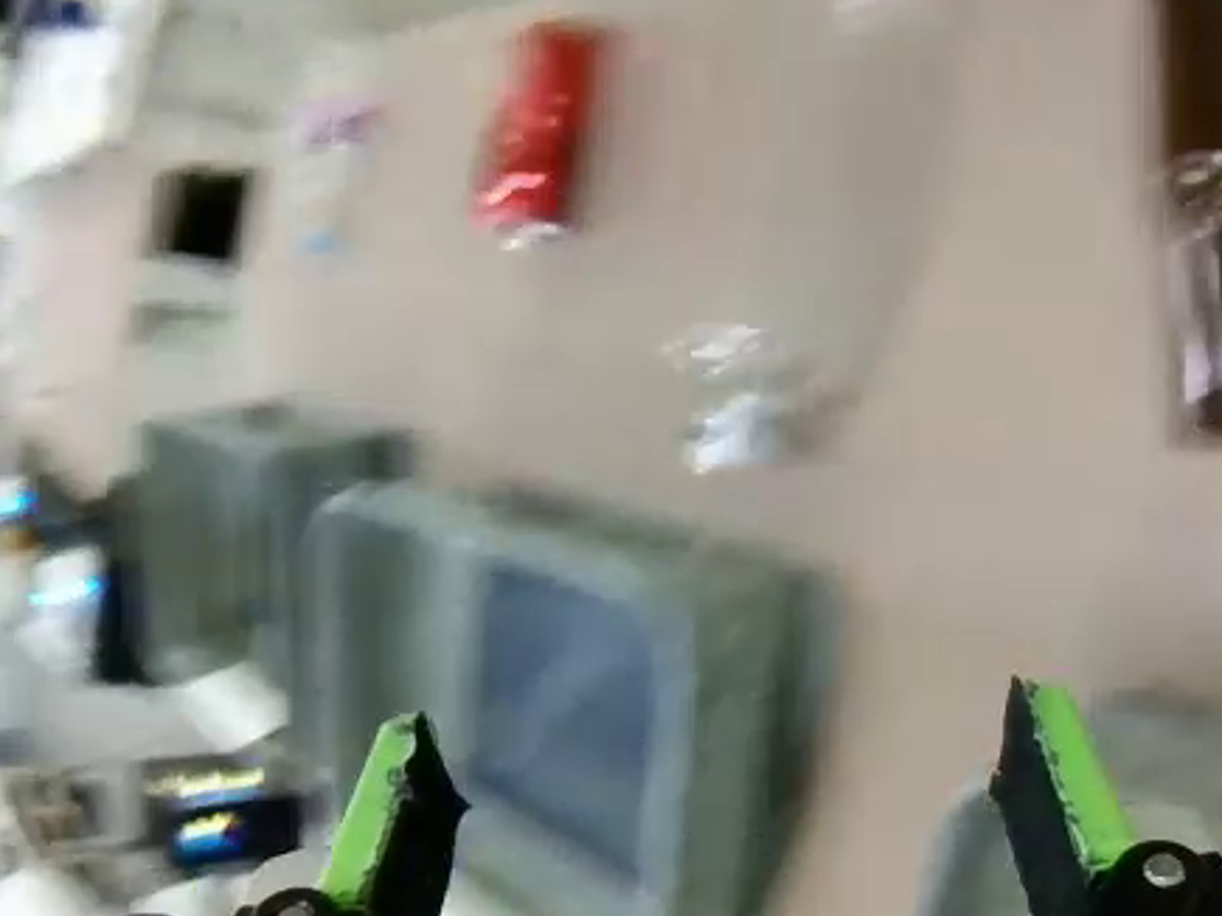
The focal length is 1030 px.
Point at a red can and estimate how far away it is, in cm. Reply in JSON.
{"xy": [537, 127], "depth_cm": 55.7}
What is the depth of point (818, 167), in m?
0.467
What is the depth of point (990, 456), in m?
0.404
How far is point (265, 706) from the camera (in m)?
0.712
